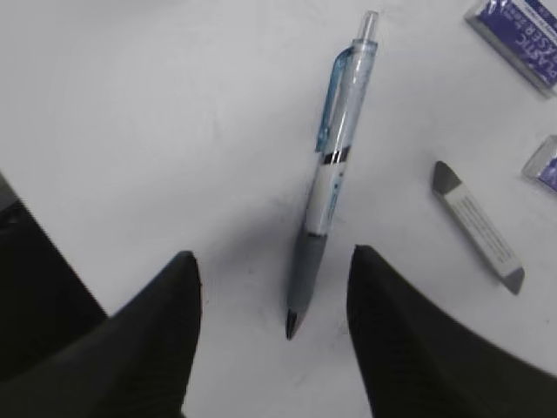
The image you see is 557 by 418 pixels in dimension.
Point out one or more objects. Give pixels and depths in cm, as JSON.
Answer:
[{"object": "pen", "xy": [332, 170], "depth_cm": 17.2}, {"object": "grey eraser", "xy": [478, 228], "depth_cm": 18.1}, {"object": "desk", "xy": [156, 131], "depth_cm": 17.9}]

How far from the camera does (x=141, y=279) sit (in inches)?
7.77

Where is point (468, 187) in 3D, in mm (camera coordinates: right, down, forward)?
(79, -2, 180)

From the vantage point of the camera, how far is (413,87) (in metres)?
0.171

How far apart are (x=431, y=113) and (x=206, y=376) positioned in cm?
15.9

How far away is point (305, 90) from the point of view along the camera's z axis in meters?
0.172

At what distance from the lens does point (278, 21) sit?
0.166m

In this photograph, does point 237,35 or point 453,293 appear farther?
point 453,293

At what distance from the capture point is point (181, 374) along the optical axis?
0.102 metres

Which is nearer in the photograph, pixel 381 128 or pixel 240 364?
pixel 381 128

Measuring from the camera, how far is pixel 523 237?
0.605 ft

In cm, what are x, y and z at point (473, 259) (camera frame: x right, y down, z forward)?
(8.4, 2.9, 18.8)

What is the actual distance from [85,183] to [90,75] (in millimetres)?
46

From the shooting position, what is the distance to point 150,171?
18.4 centimetres

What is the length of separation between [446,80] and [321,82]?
0.049m

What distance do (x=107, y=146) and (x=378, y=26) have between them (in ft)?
0.396

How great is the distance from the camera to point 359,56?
0.166 m
